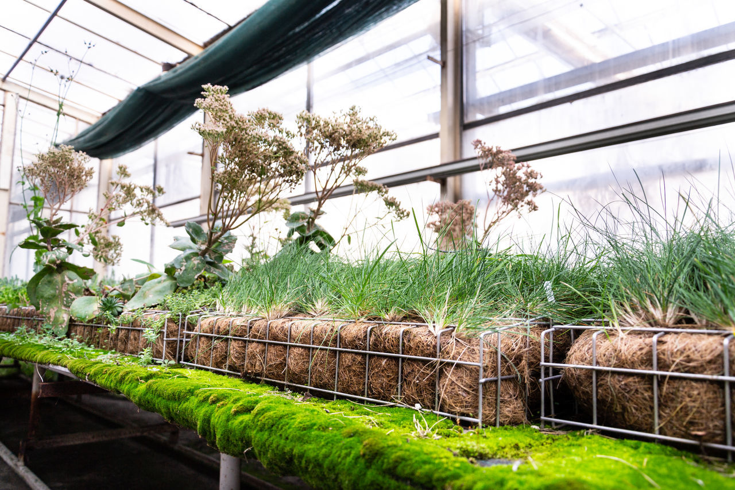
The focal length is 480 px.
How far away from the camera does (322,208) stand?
575cm

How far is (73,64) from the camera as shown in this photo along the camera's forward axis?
8.71m

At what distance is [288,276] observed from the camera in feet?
6.36

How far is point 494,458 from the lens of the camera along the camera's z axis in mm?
836

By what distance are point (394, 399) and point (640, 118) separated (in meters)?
3.39

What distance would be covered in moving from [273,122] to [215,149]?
0.35 metres

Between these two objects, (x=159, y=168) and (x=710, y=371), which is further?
(x=159, y=168)

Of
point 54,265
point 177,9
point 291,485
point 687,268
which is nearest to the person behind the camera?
point 687,268

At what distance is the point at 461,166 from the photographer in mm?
4184

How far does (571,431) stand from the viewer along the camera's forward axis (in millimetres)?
1040

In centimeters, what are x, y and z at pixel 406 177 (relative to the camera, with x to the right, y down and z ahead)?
(38, -66, 465)

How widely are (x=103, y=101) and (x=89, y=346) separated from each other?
9256 millimetres

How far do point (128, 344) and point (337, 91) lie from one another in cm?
455

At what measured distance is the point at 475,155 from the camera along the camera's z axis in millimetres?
4414

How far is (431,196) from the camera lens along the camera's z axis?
4.72m

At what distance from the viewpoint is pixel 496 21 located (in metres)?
4.52

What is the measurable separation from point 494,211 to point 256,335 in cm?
314

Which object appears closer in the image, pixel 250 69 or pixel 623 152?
pixel 623 152

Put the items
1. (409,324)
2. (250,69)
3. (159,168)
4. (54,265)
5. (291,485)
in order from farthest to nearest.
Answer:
(159,168), (250,69), (291,485), (54,265), (409,324)

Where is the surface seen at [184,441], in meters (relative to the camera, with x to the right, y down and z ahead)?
(-1.73, 1.86, 4.51)

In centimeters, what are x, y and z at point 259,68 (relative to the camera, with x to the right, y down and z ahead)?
(-124, -203, 548)

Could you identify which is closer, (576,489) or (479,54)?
(576,489)

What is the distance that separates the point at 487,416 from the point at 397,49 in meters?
5.01
